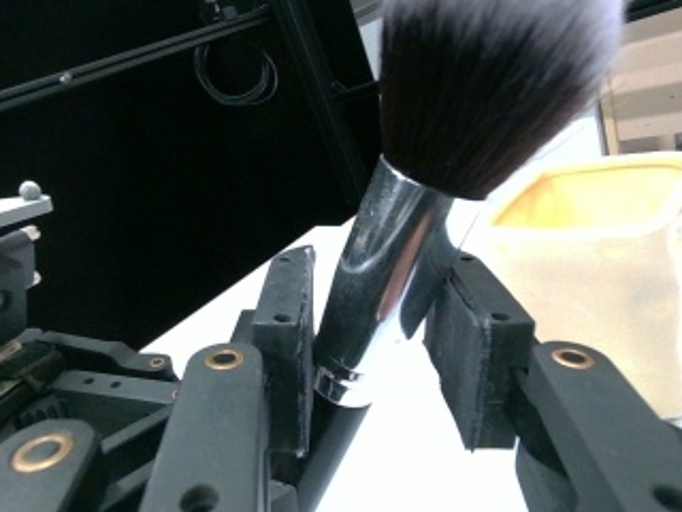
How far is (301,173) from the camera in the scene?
1641 mm

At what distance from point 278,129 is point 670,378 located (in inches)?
59.02

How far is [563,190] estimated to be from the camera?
26.2 cm

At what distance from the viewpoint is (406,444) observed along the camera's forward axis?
0.270 metres

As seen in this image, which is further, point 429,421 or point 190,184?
point 190,184

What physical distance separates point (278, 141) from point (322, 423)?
1.563m

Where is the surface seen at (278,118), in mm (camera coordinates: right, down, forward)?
(-215, -469, 1572)

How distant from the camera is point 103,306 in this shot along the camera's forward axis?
4.213 ft

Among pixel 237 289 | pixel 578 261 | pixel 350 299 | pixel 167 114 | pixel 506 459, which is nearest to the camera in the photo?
pixel 350 299

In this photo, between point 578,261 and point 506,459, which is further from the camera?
point 506,459

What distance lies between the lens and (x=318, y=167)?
167.3 centimetres

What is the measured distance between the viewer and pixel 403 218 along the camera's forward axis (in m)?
0.077

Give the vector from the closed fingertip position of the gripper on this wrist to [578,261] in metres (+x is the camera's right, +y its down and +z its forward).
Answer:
(0.092, -0.006, 0.081)

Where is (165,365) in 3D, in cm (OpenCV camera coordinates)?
(-6.3, 3.9, 16.3)

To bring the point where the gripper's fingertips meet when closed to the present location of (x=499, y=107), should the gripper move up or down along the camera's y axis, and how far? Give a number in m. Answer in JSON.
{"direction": "up", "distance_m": 0.029}

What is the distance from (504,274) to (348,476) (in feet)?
0.474

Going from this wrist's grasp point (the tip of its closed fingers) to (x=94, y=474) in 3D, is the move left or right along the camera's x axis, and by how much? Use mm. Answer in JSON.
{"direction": "left", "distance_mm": 35}

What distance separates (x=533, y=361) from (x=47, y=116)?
1.418 metres

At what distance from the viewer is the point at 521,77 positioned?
63 millimetres

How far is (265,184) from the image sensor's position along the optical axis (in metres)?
1.568

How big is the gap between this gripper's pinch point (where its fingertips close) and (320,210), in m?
1.598

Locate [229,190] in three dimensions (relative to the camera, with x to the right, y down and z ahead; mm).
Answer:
(-364, -211, 1497)

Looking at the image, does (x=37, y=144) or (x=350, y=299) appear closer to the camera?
(x=350, y=299)

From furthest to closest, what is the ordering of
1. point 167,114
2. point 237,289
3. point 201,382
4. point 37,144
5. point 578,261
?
1. point 167,114
2. point 37,144
3. point 237,289
4. point 578,261
5. point 201,382

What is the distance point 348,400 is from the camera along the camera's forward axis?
0.090 meters

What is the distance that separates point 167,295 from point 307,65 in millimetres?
857

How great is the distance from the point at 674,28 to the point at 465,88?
4.626 feet
